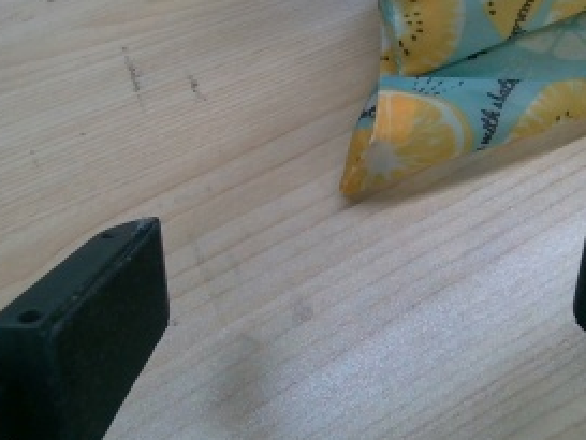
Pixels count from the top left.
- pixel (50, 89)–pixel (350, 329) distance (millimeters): 155
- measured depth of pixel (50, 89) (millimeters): 193
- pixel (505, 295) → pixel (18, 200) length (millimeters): 161
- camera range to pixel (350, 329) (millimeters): 127
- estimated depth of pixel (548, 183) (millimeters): 139
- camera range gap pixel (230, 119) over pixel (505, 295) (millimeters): 46
